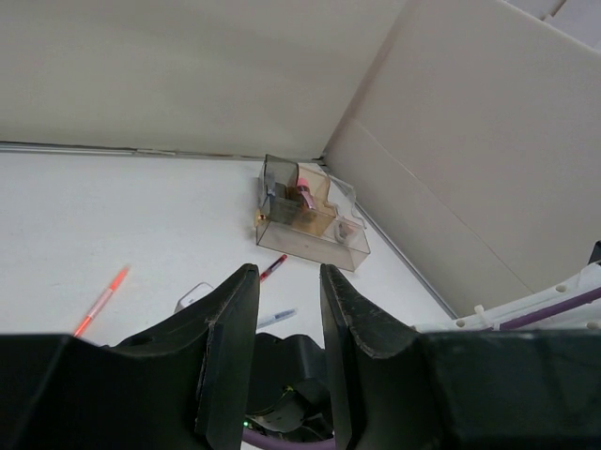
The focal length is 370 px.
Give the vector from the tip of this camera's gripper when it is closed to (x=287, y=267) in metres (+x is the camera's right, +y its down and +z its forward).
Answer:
(-0.023, 0.054, 0.543)

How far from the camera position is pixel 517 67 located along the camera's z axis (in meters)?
0.728

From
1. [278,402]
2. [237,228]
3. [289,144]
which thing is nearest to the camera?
[278,402]

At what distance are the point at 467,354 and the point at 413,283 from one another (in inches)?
34.33

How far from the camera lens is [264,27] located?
2.349ft

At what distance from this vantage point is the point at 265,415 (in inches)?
9.78

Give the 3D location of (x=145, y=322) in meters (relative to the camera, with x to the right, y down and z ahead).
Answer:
(-0.209, 0.123, 0.483)

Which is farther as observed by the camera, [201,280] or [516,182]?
[516,182]

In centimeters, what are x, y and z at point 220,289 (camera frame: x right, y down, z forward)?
(-2.5, 1.8, 11.1)

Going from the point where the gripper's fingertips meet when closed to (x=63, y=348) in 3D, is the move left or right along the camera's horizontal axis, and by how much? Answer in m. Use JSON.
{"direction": "left", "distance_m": 0.017}

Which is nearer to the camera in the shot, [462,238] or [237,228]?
[237,228]

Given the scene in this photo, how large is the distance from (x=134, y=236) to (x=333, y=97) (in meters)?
0.636

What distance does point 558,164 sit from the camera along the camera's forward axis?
0.700 meters

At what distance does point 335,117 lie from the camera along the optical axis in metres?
1.031

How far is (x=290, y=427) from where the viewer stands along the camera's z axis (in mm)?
273

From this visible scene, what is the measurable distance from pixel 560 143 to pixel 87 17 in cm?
84.0

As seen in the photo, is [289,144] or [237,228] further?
[289,144]

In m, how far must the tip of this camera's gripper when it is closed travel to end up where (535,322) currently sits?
0.243

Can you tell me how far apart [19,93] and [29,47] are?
7.7cm

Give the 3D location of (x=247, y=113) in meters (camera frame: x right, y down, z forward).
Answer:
(-0.129, -0.270, 0.850)

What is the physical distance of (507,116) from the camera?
754 millimetres

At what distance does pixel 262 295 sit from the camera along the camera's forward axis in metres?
0.613

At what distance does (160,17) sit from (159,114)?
0.183 meters

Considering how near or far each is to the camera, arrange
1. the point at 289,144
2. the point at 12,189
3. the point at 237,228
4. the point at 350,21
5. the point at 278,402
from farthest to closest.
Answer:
the point at 289,144 > the point at 350,21 > the point at 237,228 > the point at 12,189 > the point at 278,402

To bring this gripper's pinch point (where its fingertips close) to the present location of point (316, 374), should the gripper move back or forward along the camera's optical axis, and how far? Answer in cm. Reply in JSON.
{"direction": "forward", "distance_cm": 11.3}

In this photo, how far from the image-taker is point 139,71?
0.645m

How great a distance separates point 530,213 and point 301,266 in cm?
48.1
